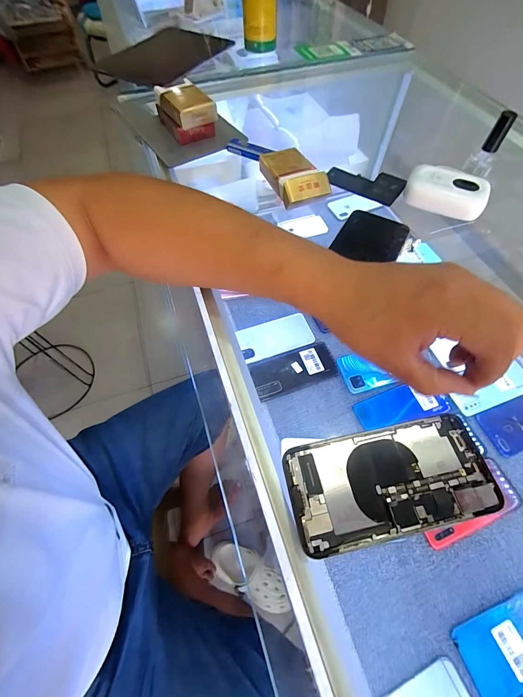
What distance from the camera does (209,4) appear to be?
713mm

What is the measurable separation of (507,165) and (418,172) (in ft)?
2.36

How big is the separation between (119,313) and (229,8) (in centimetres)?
125.6

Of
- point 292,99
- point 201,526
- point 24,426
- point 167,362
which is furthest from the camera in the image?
point 167,362

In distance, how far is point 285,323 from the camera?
0.61m

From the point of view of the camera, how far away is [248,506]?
1.01 metres

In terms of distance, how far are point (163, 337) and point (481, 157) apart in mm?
1562

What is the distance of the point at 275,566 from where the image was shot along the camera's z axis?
2.891 ft

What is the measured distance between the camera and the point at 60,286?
26.0cm

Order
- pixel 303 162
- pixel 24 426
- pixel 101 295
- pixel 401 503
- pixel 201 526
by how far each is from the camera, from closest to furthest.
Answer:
pixel 401 503 → pixel 24 426 → pixel 303 162 → pixel 201 526 → pixel 101 295

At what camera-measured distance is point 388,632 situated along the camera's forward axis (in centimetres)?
38.5

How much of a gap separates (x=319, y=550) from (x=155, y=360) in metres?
1.63

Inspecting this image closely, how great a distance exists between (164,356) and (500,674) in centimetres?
161.7

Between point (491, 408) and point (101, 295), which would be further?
point (101, 295)

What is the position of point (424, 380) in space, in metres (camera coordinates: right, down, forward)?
(0.115, 0.022, 0.213)

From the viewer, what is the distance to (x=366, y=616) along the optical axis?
1.281 ft

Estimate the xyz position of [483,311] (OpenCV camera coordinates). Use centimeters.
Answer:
(13.7, -2.3, 18.7)

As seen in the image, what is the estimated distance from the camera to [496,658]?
1.199 feet

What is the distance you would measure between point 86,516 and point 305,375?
1.215 ft

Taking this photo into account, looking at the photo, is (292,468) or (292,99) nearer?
(292,468)

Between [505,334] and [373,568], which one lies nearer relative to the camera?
[505,334]

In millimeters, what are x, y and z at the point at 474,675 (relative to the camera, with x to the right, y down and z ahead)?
(251, 386, 359)

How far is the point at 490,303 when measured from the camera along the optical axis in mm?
190
